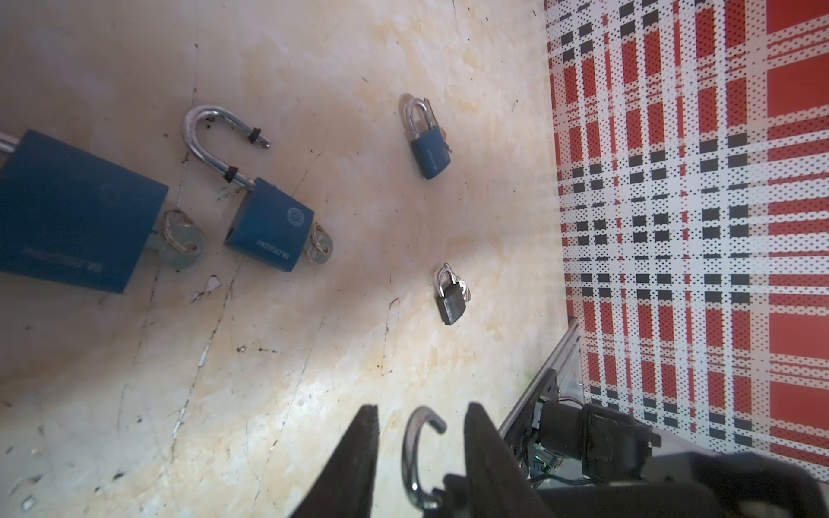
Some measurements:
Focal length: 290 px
Query: How far left or right should I steer the arm to line up with the silver shackle at x=205, y=110?
Result: 10.4 cm to the left
Query: how should u move the fingers to reach the blue padlock at x=430, y=148 (side, height, depth)
Result: 1.2 cm to the right / 5.2 cm up / 21.2 cm forward
Query: Which way, up or down in its own camera frame, should the end effector shift to point directly at the silver shackle at x=205, y=110?
Result: up
Query: How far must the arm move sideways so the gripper is aligned with the black padlock at x=450, y=297?
Result: 3.2 cm to the right
Query: Need depth of the black padlock at x=450, y=297 from the camera.
Result: 28.4 cm
Query: gripper pushed 13 cm where it points... still short of the silver shackle at x=205, y=110? (yes/no)
Result: no
